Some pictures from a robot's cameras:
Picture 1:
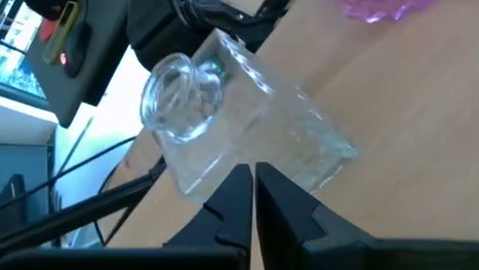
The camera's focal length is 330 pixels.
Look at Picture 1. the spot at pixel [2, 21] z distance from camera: 226.8 cm
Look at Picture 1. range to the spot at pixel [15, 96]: 287.4 cm
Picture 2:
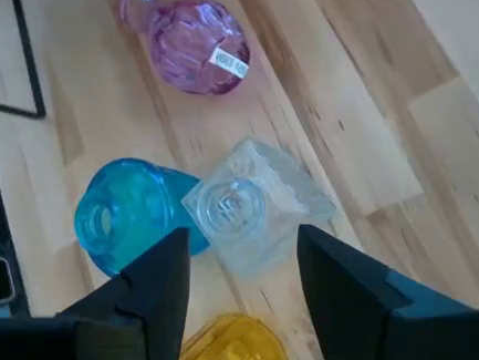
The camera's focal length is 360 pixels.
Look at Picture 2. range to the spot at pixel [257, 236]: 17.1 cm
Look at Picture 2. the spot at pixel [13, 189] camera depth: 36.3 cm
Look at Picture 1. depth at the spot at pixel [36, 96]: 297.3 cm
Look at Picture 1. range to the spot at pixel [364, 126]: 16.1 cm
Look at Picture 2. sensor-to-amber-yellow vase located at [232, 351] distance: 20.3 cm
